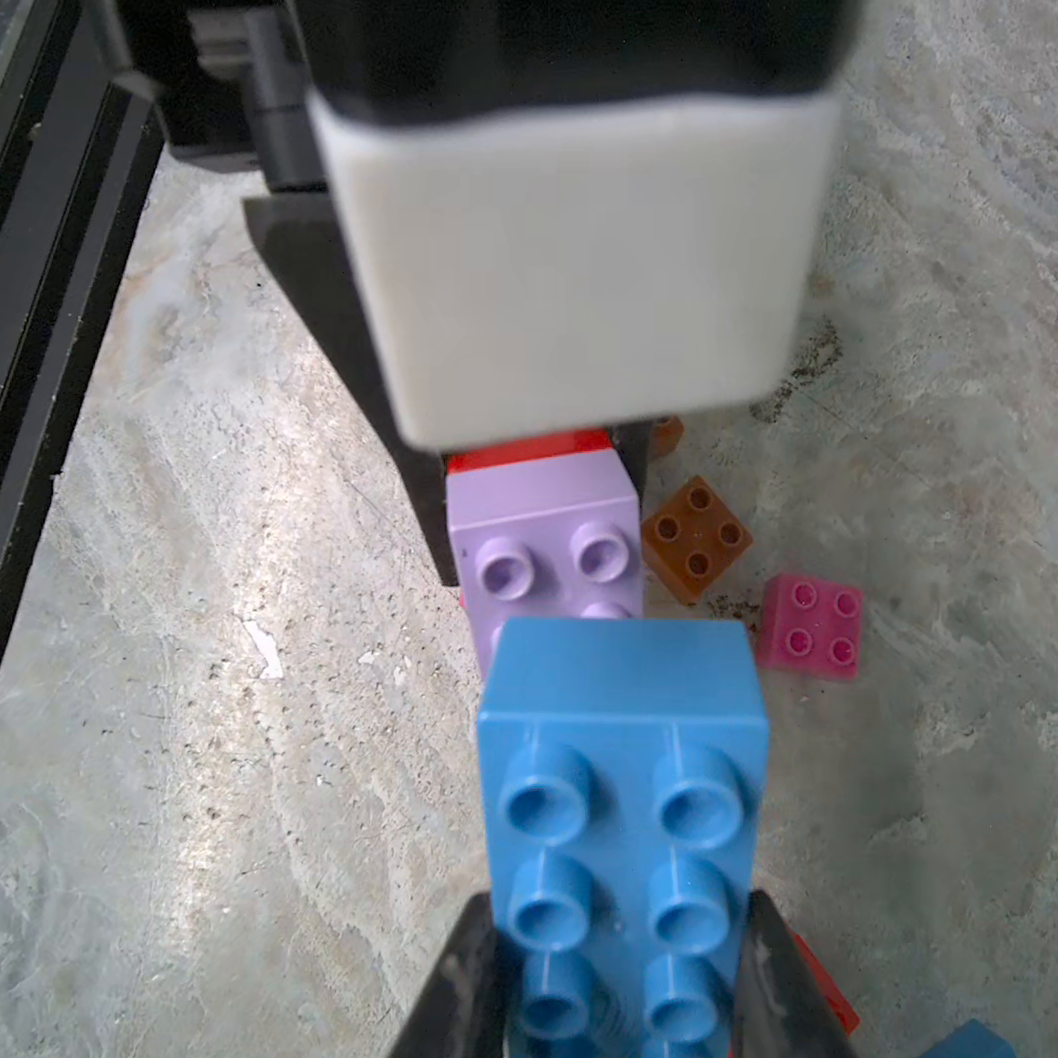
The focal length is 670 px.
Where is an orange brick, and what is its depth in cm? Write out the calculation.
Pixel: (699, 539)
Edge pixels: (655, 574), (727, 509)
Span in the image = sqrt((727 - 655)**2 + (574 - 509)**2) = 97 px
Actual span ~ 3.5 cm
Depth = focal length * actual span / span in the image = 670 * 3.5 / 97 = 24.2 cm
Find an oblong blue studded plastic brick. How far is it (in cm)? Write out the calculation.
Pixel: (545, 781)
Edge pixels: (539, 842), (553, 743)
Span in the image = sqrt((553 - 539)**2 + (842 - 743)**2) = 100 px
Actual span ~ 1.2 cm
Depth = focal length * actual span / span in the image = 670 * 1.2 / 100 = 8.0 cm
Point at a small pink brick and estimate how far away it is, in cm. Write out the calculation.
Pixel: (812, 610)
Edge pixels: (761, 618), (859, 633)
Span in the image = sqrt((859 - 761)**2 + (633 - 618)**2) = 99 px
Actual span ~ 3.5 cm
Depth = focal length * actual span / span in the image = 670 * 3.5 / 99 = 23.7 cm
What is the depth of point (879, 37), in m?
0.320
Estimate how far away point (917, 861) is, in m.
0.245
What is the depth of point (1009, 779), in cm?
25.4
